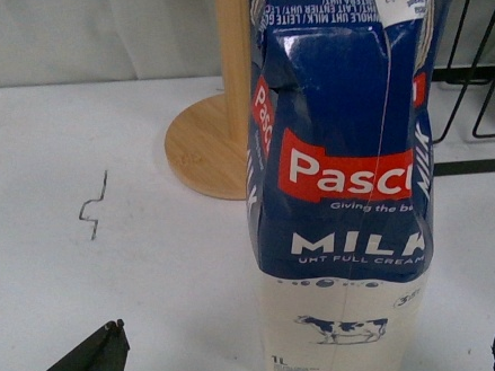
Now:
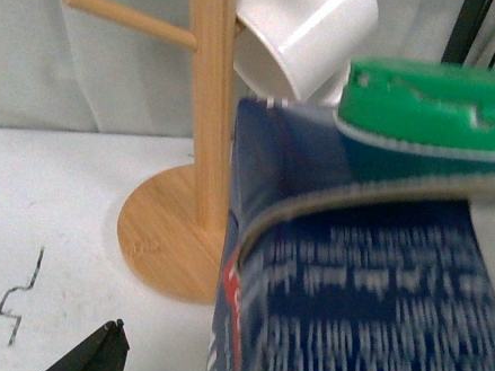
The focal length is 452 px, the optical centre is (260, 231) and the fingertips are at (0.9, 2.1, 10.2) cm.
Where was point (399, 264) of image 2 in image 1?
out of view
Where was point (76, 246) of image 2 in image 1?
[132, 167]
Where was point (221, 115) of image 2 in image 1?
[241, 32]
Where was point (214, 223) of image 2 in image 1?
[243, 134]
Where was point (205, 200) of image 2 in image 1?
[235, 112]
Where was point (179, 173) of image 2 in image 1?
[211, 102]
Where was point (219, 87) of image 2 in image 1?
[237, 8]
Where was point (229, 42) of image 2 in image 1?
out of view
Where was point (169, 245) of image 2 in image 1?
[209, 156]
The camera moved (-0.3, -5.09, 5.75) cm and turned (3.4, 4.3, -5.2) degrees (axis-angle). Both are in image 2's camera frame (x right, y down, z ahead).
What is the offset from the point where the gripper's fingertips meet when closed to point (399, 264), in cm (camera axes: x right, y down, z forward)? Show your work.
In image 1: out of view, so can't triangulate
Depth by eye ≈ 4.9 cm
Right of the camera = (x − centre x) × depth / focal length = (399 − 260) × 4.9 / 452 = 1.5 cm
Down from the camera = (y − centre y) × depth / focal length = (264 − 231) × 4.9 / 452 = 0.4 cm
From the fingertips = (right, down, depth) − fingertips = (1.5, 0.4, 4.9) − (0.9, 2.1, 10.2) = (0.6, -1.7, -5.3) cm
Is that point where the fingertips would close? no
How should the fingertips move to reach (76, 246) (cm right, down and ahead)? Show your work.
In image 1: (132, 167)
Lens distortion: small
With the camera's turn undone = (132, 167) rotated by (-3.4, -4.3, 5.2) degrees = (101, 180)
Shift in y = 180 − 246 = -66 px
Pixels from centre = 180 − 231 = -51 px
Depth = (focal length × move down − pixels from centre × move ahead) / shift = (452 × (-5.09) − (-51) × 5.75) / (-66) = (-2300.68 − (-293.25)) / (-66) = -2007.43 / (-66) = 30.4 cm
Right of the camera = (x − centre x) × depth / focal length = (76 − 260) × 30.4 / 452 = -12.4 cm
Down from the camera = (y − centre y) × depth / focal length = (246 − 231) × 30.4 / 452 = 1.0 cm
From the fingertips = (right, down, depth) − fingertips = (-12.4, 1.0, 30.4) − (0.9, 2.1, 10.2) = (-13.3, -1.1, 20.2) cm
Is that point where the fingertips would close? no
